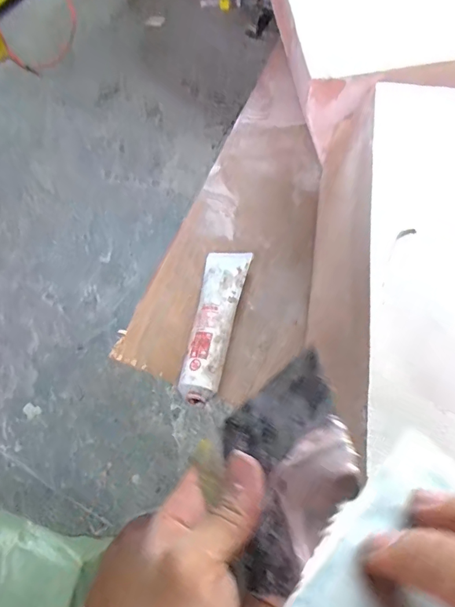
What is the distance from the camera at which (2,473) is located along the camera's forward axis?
1.137 meters

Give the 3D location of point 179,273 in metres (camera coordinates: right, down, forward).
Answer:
(-0.051, -0.032, 0.484)

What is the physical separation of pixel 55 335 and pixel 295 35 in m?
1.093

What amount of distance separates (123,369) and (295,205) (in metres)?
0.851

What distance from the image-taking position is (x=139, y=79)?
1698 mm

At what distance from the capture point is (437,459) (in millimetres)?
191

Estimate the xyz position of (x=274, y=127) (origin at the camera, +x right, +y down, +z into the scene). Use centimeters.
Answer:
(5.9, -22.2, 57.6)

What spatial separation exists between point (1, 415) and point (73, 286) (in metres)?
0.400

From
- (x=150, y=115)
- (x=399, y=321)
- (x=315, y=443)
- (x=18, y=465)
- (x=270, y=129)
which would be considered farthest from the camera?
(x=150, y=115)

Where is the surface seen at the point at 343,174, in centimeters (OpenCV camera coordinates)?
(10.5, -11.7, 41.3)

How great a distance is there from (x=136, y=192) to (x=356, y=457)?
1.412 m

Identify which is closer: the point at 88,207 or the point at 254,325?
the point at 254,325

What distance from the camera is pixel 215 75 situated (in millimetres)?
1633

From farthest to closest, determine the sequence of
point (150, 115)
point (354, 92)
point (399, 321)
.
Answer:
point (150, 115), point (354, 92), point (399, 321)

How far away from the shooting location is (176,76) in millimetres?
1667

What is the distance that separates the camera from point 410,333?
0.950ft

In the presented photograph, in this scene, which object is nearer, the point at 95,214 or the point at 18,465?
the point at 18,465

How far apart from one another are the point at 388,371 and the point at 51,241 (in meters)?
1.286

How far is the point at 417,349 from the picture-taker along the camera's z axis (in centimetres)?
28.6

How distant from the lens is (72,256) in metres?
1.363

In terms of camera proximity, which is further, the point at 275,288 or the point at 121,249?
the point at 121,249

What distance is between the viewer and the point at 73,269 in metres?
1.359

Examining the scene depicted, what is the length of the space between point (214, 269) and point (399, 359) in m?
0.234
